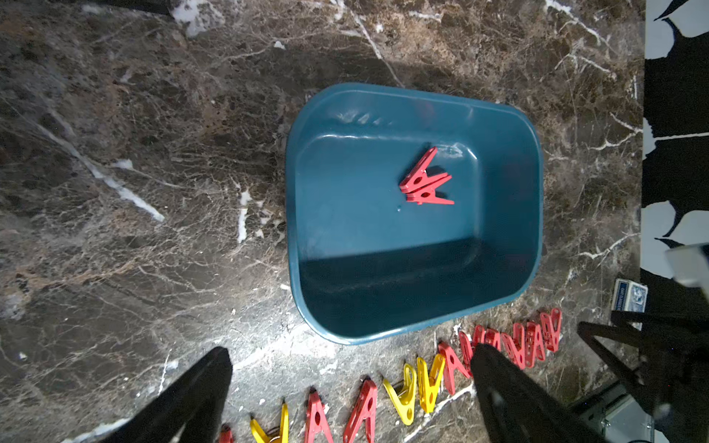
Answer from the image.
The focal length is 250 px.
Q1. Am I, at my fingertips, closer than 10 cm to the teal storage box located at (346,237)?
A: Yes B: No
A1. B

